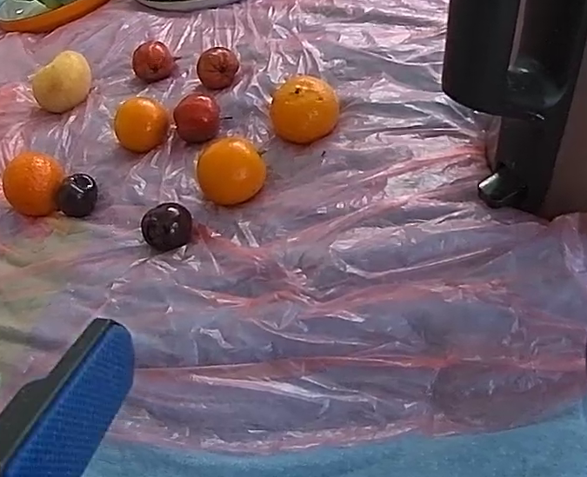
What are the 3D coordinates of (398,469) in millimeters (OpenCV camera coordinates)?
(39, 95, 199)

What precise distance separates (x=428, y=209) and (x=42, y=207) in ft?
0.794

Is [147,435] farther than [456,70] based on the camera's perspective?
Yes

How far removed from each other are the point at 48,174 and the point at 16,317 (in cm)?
10.0

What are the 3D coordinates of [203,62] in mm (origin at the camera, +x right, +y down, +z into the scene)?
(-70, -129, 382)

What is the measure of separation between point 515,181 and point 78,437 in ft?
0.828

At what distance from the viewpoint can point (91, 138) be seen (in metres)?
0.369

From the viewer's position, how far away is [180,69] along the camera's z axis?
0.419 meters

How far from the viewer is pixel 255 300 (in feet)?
0.856

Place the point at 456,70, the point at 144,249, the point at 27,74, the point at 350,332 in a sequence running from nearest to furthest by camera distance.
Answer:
the point at 456,70 < the point at 350,332 < the point at 144,249 < the point at 27,74

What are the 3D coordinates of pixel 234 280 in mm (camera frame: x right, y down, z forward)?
(-30, 21, 270)

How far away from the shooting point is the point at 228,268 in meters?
0.277

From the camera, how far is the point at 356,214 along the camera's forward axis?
287 mm

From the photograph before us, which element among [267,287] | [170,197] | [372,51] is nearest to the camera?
[267,287]

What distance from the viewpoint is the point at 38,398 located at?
8.4 centimetres

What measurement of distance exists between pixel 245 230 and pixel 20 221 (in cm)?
16.0

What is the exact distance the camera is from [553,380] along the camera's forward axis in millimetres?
206

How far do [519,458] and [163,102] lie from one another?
33.3cm

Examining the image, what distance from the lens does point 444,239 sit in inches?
10.38

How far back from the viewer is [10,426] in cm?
7.6

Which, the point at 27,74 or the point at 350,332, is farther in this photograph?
the point at 27,74

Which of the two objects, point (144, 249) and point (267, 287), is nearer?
point (267, 287)
